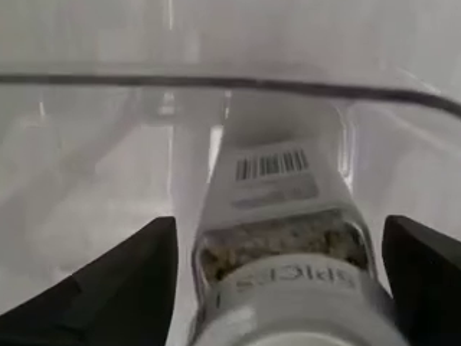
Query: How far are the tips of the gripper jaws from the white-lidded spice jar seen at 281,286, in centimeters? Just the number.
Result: 2.4
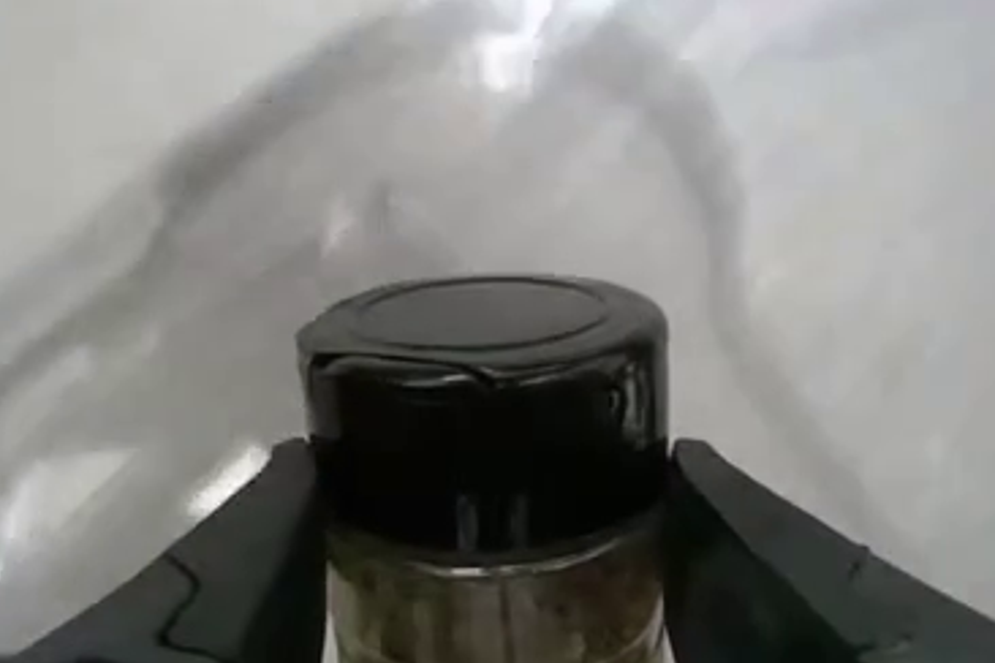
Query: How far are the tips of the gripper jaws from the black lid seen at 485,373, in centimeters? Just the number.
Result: 2.9
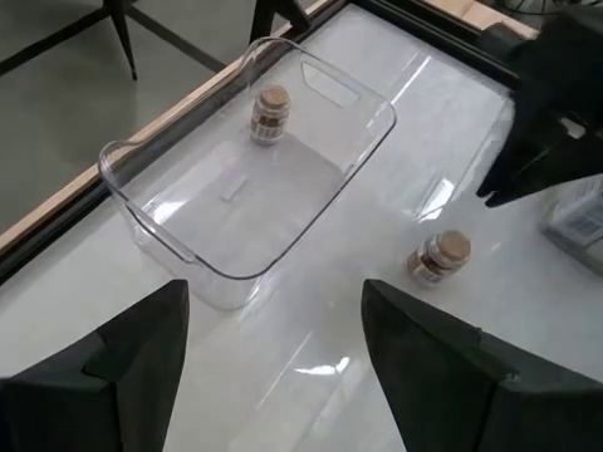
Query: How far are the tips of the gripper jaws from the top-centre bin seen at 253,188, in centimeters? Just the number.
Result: 36.0
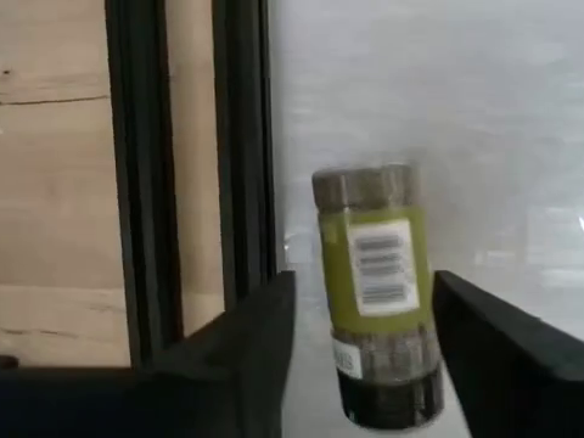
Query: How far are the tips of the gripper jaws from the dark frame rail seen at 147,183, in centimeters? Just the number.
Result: 13.4
